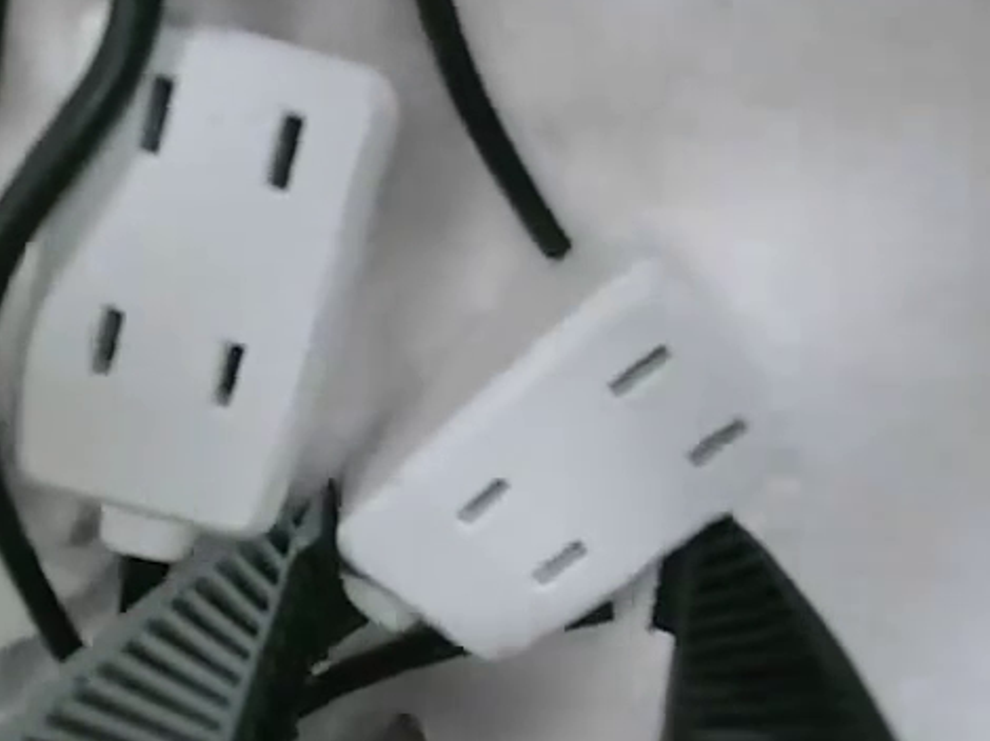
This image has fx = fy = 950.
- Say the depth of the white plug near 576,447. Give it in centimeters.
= 10.0
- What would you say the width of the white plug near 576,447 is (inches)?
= 1.2
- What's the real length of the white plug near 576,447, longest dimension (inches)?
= 1.8
